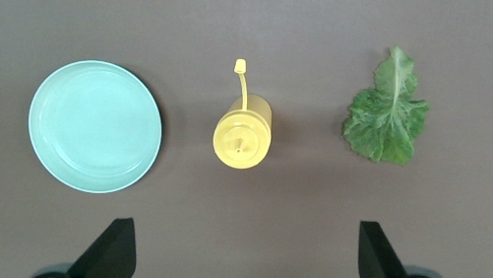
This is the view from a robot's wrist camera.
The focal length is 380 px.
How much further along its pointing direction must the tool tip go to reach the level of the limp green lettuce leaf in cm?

Approx. 38.9 cm.

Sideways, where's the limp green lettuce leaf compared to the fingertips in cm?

17.0 cm to the right, approximately.

